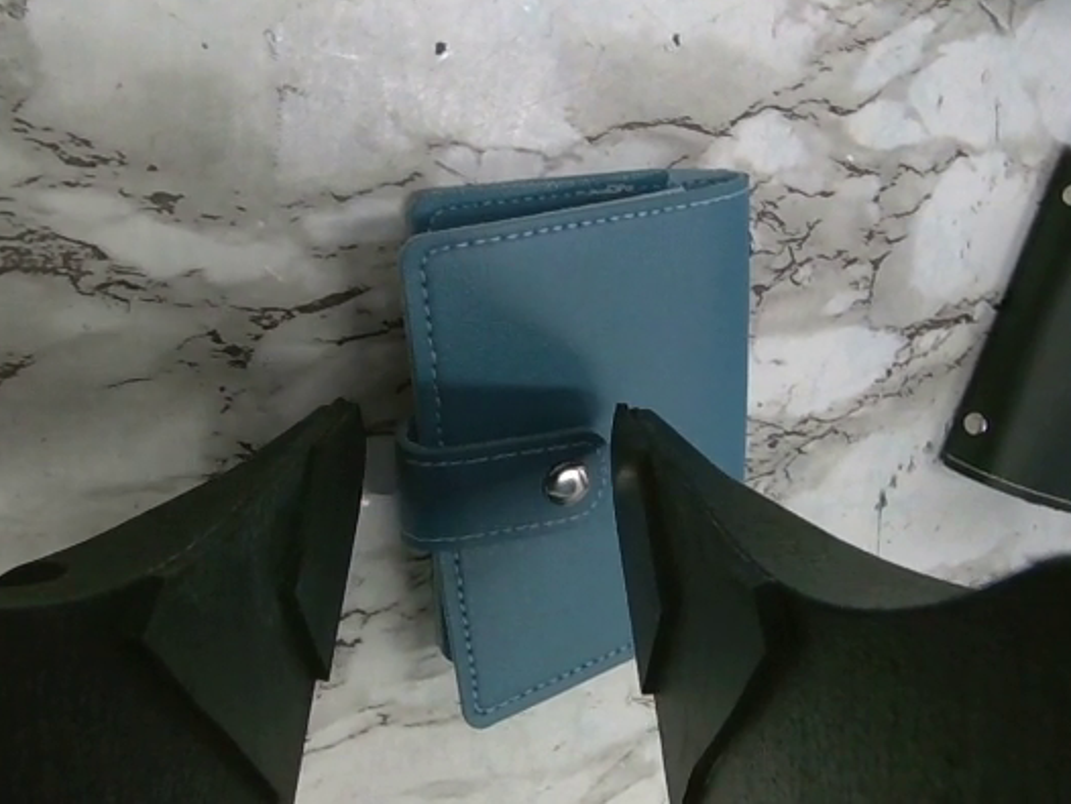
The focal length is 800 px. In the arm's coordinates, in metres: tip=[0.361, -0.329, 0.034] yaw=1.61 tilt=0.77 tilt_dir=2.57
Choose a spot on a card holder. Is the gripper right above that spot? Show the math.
Card holder: pixel (571, 296)
Where the gripper would land: (485, 426)
Error right in the picture: about 0.017 m
Error up in the picture: about 0.024 m
Picture right, in the arm's axes = (cos(yaw), sin(yaw)) = (cos(1.61), sin(1.61)) = (-0.039, 0.999)
Picture up, in the arm's axes = (-sin(yaw), cos(yaw)) = (-0.999, -0.039)
Move = error right * picture right + error up * picture up = 0.017 * (-0.039, 0.999) + 0.024 * (-0.999, -0.039) = (-0.025, 0.016) m
New position = tip + move = (0.361, -0.329) + (-0.025, 0.016) = (0.336, -0.313) m
Length of the move = sqrt((-0.025)^2 + 0.016^2) = 0.030 m
Lined up (within 0.02 m)? 0.030 >= 0.02, so no
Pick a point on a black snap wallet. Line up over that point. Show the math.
Black snap wallet: pixel (1065, 395)
Where the gripper would land: (485, 426)
Error right in the picture: about 0.189 m
Error up in the picture: about -0.025 m (measured parallel to the ground, though from here the point appears above the landing spot)
Picture right, in the arm's axes = (cos(yaw), sin(yaw)) = (cos(1.61), sin(1.61)) = (-0.039, 0.999)
Picture up, in the arm's axes = (-sin(yaw), cos(yaw)) = (-0.999, -0.039)
Move = error right * picture right + error up * picture up = 0.189 * (-0.039, 0.999) + (-0.025) * (-0.999, -0.039) = (0.018, 0.190) m
New position = tip + move = (0.361, -0.329) + (0.018, 0.190) = (0.379, -0.139) m
Length of the move = sqrt(0.018^2 + 0.190^2) = 0.191 m
Lined up already (within 0.02 m)? 0.191 >= 0.02, so no
